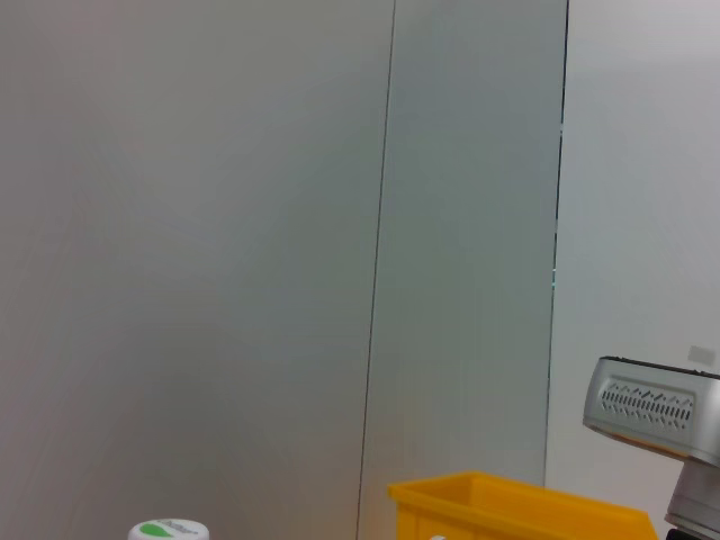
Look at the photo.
Relative to point (406, 297), point (511, 313) is further back by 171 millimetres.
The camera is separated from point (239, 494) by 567 millimetres.
From the viewpoint of this photo, point (555, 437) is 973 millimetres away.
Behind point (23, 232), at a greater camera distance, sits point (164, 459), by 75 millimetres.
From where the picture was taken, point (168, 36) is about 518 millimetres away.
